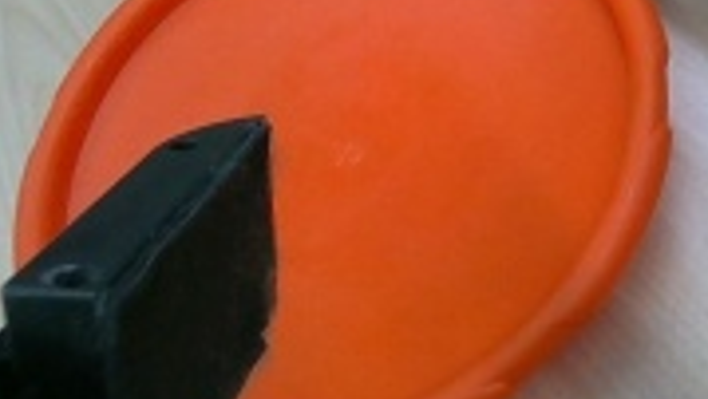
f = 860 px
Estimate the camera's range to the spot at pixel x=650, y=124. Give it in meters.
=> About 0.158 meters.
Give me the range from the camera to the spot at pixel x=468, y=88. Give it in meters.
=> Looks like 0.197 meters.
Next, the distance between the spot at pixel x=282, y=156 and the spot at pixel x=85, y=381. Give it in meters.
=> It comes to 0.143 meters.
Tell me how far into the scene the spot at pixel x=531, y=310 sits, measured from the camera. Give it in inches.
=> Around 6.5 inches.
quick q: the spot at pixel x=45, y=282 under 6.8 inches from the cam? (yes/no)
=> yes
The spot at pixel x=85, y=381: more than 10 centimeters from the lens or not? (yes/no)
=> no
